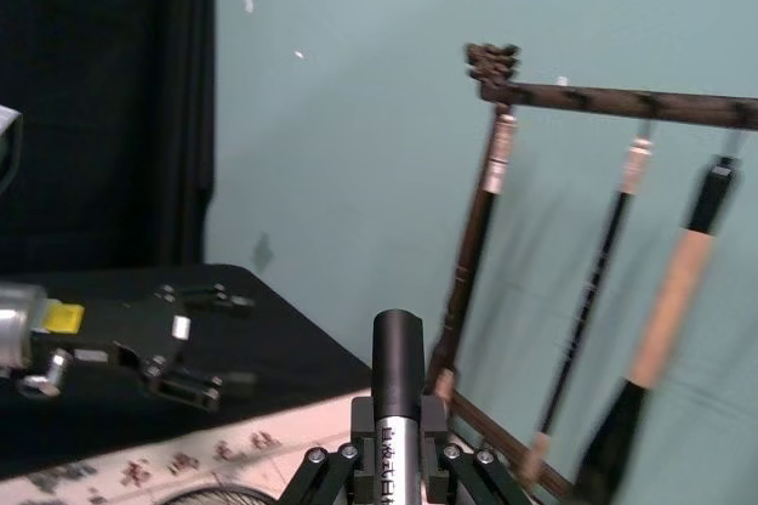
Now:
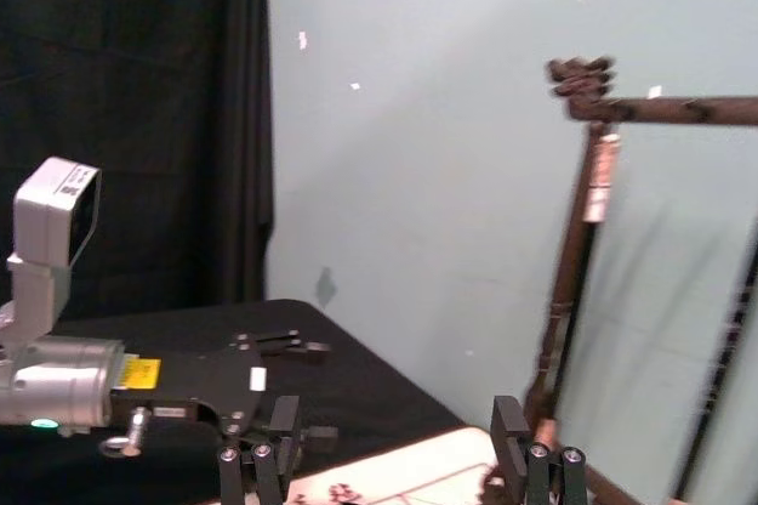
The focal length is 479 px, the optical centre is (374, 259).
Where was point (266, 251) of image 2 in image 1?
[205, 217]
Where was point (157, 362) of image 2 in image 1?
[80, 308]
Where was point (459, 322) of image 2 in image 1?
[385, 288]
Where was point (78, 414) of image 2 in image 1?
out of view
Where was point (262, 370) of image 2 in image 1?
[186, 320]
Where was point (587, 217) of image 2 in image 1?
[486, 188]
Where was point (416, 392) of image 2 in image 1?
[343, 354]
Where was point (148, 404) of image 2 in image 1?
[69, 348]
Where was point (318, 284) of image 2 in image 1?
[256, 250]
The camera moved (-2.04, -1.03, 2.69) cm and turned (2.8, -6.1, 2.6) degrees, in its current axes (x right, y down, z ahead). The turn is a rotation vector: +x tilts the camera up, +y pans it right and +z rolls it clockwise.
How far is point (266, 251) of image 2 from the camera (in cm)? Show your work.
In image 1: (205, 217)
Lens distortion: small
With the camera's turn undone = (205, 217) rotated by (-2.8, 6.1, -2.6) degrees = (260, 248)
Shift in x = 260 - 266 = -6 px, too small to triangulate
Depth by eye ≈ 98.1 cm
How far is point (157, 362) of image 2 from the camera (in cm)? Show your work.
In image 1: (80, 308)
Lens distortion: small
With the camera's turn undone = (80, 308) rotated by (-2.8, 6.1, -2.6) degrees = (147, 340)
Shift in y = 340 - 362 = -22 px
Pixels from centre = 340 - 259 = 81 px
Depth = (focal length · move down - pixels from centre · move ahead) / shift = (479 · (-1.03) - 81 · 2.69) / (-22) = (-493.37 - 217.89) / (-22) = -711.26 / (-22) = 32.3 cm
